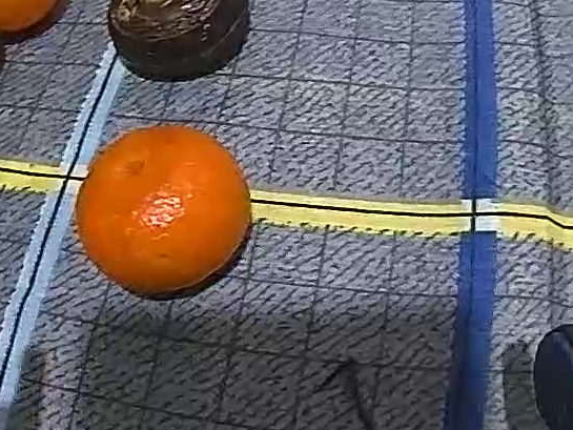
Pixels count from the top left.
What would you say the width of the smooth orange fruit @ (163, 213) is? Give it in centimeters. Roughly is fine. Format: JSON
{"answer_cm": 4}
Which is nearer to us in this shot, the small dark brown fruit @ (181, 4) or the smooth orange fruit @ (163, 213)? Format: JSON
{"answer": "smooth orange fruit"}
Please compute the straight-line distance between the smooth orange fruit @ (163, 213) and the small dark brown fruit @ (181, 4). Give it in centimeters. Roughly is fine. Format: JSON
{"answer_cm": 6}
